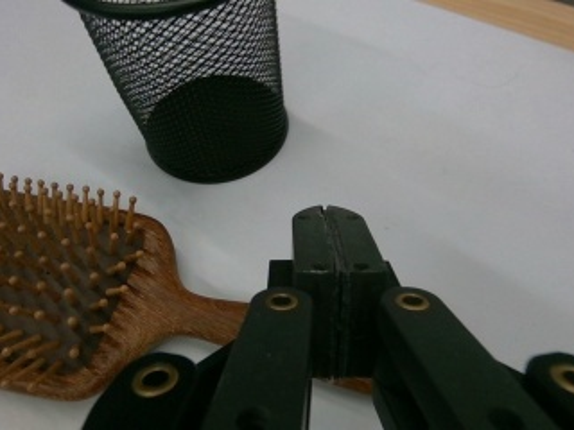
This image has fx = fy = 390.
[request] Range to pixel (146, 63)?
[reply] 152 millimeters
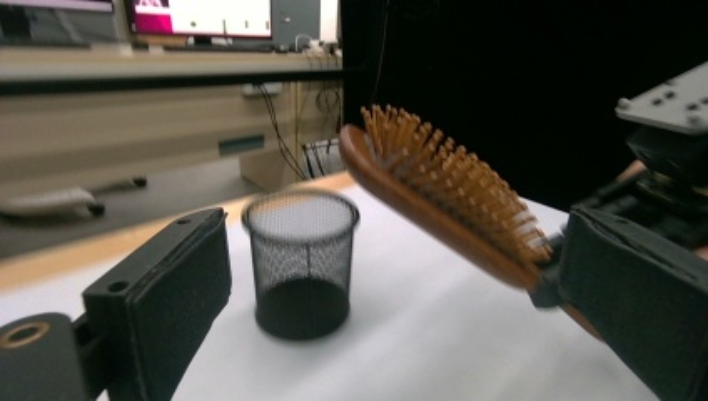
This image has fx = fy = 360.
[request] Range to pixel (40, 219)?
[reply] 1631 millimeters
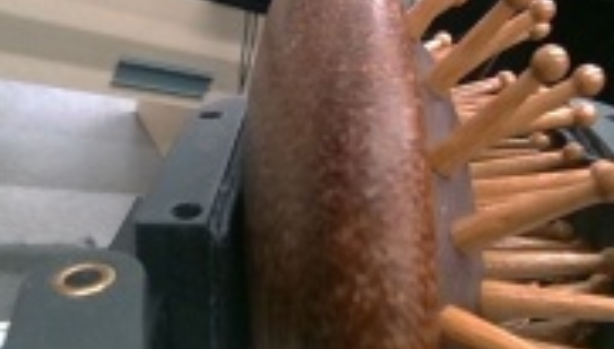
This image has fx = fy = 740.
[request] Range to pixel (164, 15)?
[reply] 1430 millimeters
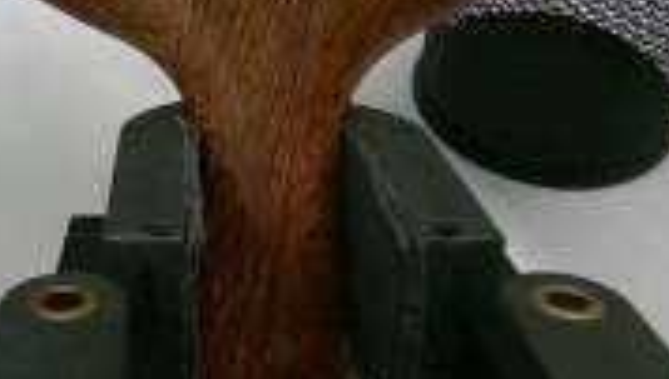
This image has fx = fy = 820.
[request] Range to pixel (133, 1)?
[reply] 81 millimeters
